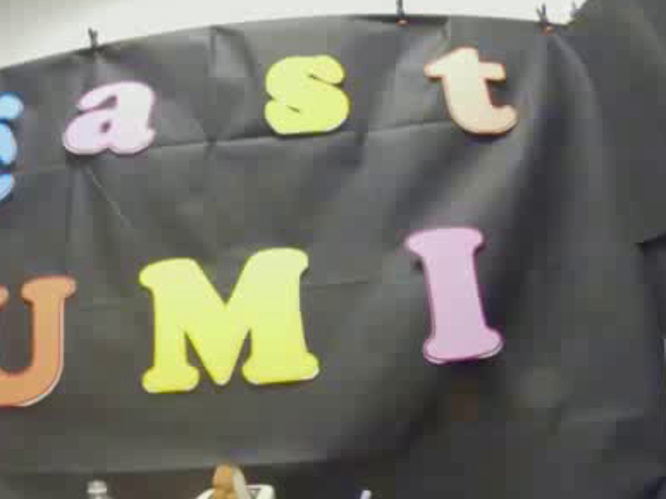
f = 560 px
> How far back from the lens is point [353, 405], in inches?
~38.6 in
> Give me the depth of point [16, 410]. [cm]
~94.7 cm
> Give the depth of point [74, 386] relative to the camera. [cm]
~97.7 cm
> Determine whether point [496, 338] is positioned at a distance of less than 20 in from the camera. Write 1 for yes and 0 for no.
0
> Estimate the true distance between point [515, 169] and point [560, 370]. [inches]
~19.4 in
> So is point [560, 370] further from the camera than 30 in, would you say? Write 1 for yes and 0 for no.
1
